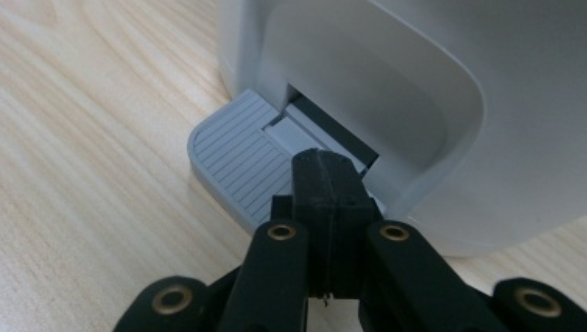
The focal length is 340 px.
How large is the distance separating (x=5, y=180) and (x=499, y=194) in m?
0.15

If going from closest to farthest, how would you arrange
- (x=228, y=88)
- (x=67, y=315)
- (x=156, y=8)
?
(x=67, y=315) < (x=228, y=88) < (x=156, y=8)

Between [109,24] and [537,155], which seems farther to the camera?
[109,24]

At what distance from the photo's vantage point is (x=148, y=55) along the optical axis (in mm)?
156

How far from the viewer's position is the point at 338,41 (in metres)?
0.09

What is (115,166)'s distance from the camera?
0.12m

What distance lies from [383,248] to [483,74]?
4.0 cm

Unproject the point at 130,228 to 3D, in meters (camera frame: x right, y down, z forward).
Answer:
(-0.052, 0.020, 0.108)

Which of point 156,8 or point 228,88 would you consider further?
point 156,8

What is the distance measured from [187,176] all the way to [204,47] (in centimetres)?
7.8

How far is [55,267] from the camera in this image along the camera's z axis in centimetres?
9.7

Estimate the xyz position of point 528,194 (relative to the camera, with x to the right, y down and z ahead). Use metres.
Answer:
(0.058, 0.007, 0.084)

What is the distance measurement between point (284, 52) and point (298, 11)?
0.056 ft

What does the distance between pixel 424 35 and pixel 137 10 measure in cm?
16.0

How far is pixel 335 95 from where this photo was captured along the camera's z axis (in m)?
0.11

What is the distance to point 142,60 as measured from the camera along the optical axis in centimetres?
15.3

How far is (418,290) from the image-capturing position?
5.5 centimetres

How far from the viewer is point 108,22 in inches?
6.42

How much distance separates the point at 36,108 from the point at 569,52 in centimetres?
16.0

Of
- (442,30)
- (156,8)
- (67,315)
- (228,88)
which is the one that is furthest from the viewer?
(156,8)

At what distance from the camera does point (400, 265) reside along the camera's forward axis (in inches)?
2.42

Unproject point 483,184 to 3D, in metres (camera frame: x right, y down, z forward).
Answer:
(0.049, 0.005, 0.087)

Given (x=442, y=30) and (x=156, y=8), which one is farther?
(x=156, y=8)
